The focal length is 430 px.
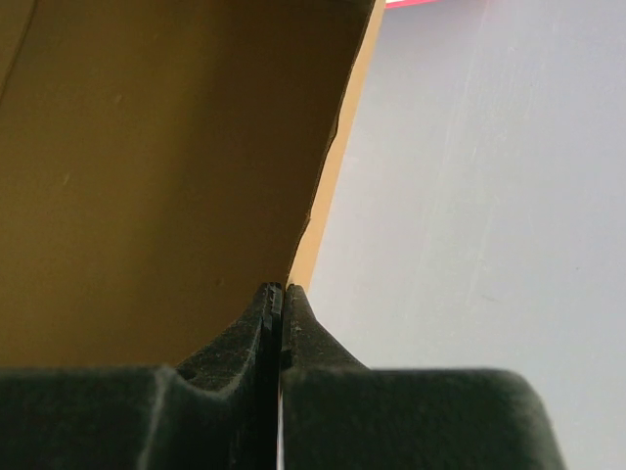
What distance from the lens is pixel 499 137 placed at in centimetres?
51.9

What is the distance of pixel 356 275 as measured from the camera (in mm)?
569

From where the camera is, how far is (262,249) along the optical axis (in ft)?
0.641

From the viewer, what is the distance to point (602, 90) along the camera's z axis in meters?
0.488

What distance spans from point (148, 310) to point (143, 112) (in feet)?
0.326

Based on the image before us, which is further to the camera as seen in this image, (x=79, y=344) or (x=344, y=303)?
(x=344, y=303)

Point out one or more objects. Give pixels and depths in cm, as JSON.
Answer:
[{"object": "cardboard wall", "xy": [126, 176], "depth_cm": 20.8}]

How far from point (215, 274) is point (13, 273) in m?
0.105

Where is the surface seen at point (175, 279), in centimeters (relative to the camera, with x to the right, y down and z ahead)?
(-6.5, 2.1, 19.9)

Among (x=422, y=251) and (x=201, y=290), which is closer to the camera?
(x=201, y=290)

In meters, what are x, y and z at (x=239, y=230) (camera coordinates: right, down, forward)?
(-0.035, -0.002, 0.198)

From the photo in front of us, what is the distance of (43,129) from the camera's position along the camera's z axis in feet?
0.699

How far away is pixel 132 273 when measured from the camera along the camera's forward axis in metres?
0.201

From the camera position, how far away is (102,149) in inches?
8.29

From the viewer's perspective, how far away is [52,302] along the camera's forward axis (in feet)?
0.669

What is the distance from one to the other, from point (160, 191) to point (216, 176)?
0.029 metres

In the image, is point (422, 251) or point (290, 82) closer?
point (290, 82)

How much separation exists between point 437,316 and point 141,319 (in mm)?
422
